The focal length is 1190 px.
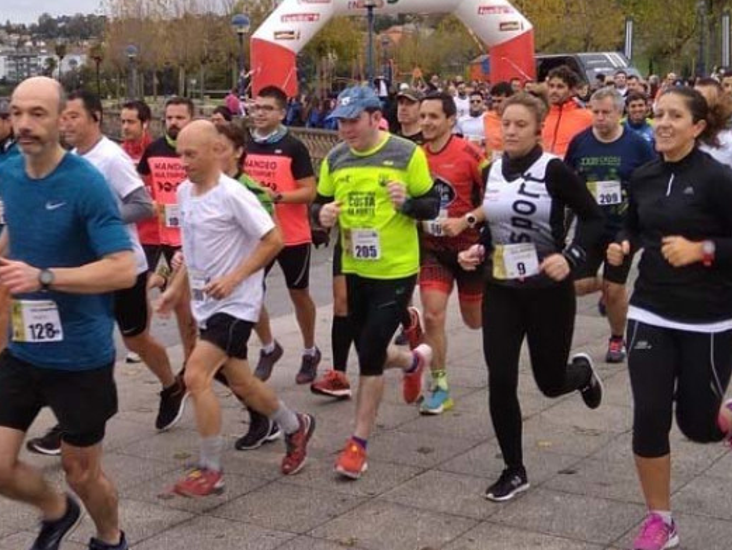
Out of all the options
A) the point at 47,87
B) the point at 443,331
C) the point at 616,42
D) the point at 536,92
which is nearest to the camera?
the point at 47,87

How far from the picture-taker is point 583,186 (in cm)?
539

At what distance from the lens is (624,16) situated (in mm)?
52545

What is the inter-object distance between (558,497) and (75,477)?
7.17 ft

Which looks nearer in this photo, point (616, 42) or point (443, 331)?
point (443, 331)

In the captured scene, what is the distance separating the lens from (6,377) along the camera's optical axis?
4311 millimetres

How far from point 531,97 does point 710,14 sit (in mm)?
35754

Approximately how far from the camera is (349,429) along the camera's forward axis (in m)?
6.68

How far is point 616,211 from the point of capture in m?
7.80

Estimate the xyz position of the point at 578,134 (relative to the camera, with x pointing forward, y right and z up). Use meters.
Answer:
(8.16, 1.46, 0.97)

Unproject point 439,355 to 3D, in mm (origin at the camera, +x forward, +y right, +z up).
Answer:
(7083, 436, -478)

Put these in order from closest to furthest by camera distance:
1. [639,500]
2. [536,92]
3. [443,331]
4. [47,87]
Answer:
[47,87] → [639,500] → [443,331] → [536,92]

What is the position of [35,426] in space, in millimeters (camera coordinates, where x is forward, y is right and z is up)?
(6952, -1928, -886)

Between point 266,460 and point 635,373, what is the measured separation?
7.38 ft

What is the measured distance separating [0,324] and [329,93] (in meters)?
34.5

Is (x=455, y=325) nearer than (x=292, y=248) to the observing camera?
No

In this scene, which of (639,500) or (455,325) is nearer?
(639,500)

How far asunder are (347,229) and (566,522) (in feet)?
6.60

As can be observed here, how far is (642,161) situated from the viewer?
7.83 meters

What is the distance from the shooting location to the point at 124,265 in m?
4.14

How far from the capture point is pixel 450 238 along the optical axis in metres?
7.03

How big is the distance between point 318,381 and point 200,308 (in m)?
2.09

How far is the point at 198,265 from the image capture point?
5561mm
